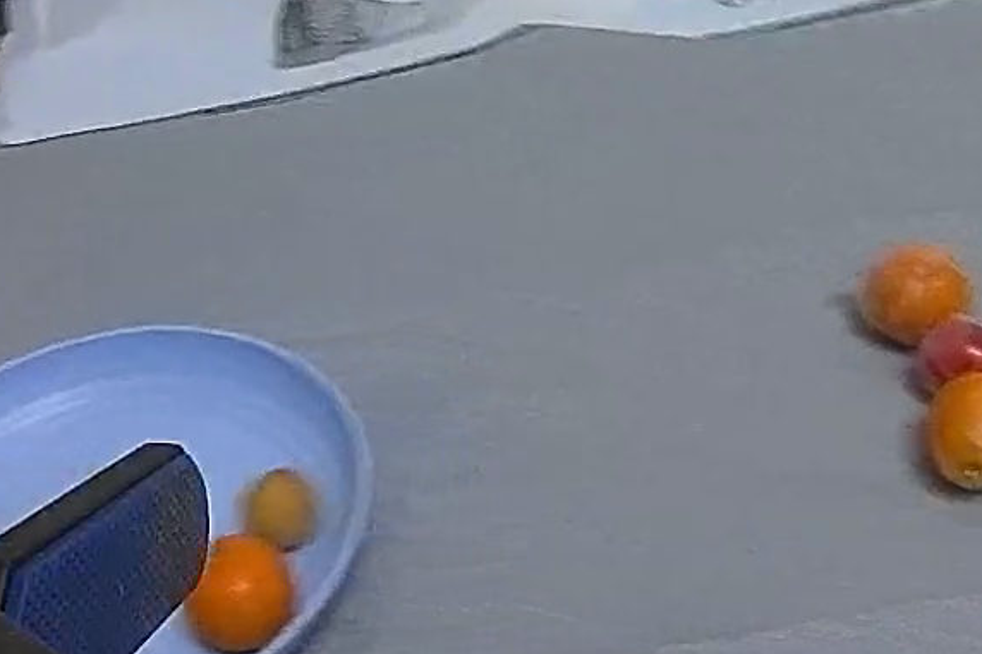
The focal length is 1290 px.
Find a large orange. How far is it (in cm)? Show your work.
Position in the image: (917, 284)
Endpoints: (867, 321), (954, 260)
Span in pixels = sqrt((954 - 867)^2 + (321 - 260)^2) = 106 px
True span: about 3.9 cm
Depth = focal length * true span / span in pixels = 1290 * 3.9 / 106 = 47.5 cm
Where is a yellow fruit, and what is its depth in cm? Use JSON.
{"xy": [278, 508], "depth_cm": 39.8}
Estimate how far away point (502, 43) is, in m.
0.689
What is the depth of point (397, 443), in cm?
44.6
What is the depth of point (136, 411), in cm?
45.4
